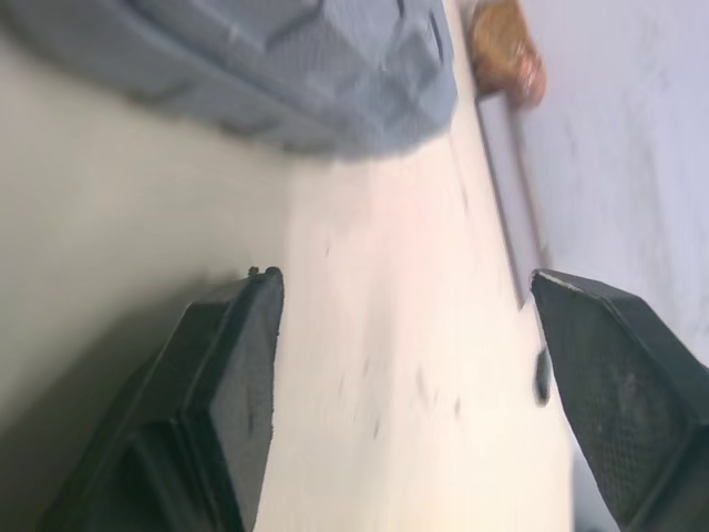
| distant one of pixel (57,340), pixel (627,174) | pixel (627,174) |
| depth reading for pixel (345,188) | 15.0 cm |
| pixel (234,339) depth estimate | 6.4 cm |
| pixel (62,353) camera distance | 6.6 cm |
| pixel (232,333) distance from pixel (57,340) | 2.6 cm |
| lens-to-pixel (643,389) distance | 6.2 cm |
| camera depth of pixel (232,333) | 6.5 cm |
| direct distance pixel (627,174)–pixel (234,339) | 67.4 cm |
